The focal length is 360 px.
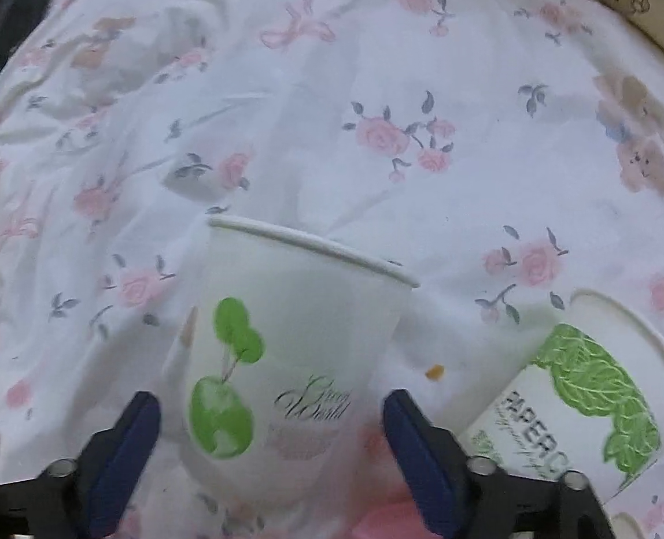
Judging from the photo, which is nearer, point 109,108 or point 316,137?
point 316,137

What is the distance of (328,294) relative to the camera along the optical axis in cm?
8.8

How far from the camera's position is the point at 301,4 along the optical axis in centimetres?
17.8

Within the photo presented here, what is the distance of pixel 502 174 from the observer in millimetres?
147

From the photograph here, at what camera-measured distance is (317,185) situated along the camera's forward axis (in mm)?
155

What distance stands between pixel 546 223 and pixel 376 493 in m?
0.14

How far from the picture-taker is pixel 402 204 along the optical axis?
0.493 feet

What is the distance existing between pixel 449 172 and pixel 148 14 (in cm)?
25.5

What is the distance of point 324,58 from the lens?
0.553 ft

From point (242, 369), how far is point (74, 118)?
0.25 m

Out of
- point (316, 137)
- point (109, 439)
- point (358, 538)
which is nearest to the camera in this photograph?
point (109, 439)

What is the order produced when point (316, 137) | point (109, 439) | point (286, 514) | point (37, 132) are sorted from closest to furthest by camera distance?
point (109, 439) → point (286, 514) → point (316, 137) → point (37, 132)

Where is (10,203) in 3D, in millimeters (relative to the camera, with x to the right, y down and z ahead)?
(-227, -57, 176)

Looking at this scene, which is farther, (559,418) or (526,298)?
(526,298)

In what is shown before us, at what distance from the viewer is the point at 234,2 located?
7.35 inches

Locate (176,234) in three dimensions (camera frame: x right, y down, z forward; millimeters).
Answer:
(-73, -17, 156)

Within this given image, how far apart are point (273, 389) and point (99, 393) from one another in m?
0.11

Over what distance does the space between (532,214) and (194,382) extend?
0.15m

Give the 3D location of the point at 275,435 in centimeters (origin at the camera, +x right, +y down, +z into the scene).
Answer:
(-1.5, 4.7, 9.2)

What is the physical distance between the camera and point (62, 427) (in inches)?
5.02

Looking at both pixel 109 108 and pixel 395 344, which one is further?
pixel 109 108

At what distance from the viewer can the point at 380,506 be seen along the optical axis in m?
0.12

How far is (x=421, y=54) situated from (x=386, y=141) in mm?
64
